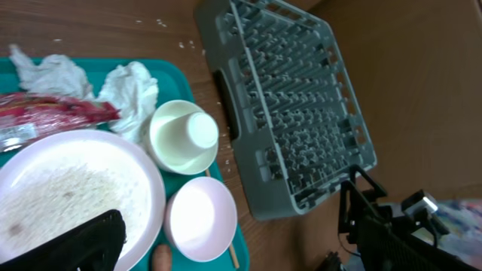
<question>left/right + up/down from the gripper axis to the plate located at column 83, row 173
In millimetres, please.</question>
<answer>To line the gripper up with the plate located at column 83, row 173 in its own frame, it should move 201 mm left and 105 mm down.</answer>
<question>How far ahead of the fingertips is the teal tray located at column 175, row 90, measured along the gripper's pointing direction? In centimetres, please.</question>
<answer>The teal tray located at column 175, row 90: 36.3 cm.</answer>
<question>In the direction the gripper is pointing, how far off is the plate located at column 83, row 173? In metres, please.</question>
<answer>The plate located at column 83, row 173: 0.184 m.</answer>
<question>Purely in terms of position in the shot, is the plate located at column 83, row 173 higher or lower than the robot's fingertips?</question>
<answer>In the shot, the plate located at column 83, row 173 appears higher than the robot's fingertips.</answer>
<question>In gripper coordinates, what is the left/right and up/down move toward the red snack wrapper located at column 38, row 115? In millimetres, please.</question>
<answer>The sideways and vertical offset from the gripper's axis to the red snack wrapper located at column 38, row 115 is 230 mm left and 27 mm down.</answer>
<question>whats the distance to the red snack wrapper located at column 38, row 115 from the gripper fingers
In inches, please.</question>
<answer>About 11.6 in.</answer>
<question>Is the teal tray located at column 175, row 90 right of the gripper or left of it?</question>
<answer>Left, as far as I can tell.</answer>
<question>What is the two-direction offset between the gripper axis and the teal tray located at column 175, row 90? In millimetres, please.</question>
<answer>In the gripper's own frame, pointing the fingers straight at the teal tray located at column 175, row 90 calls for a shift of 121 mm left and 48 mm down.</answer>
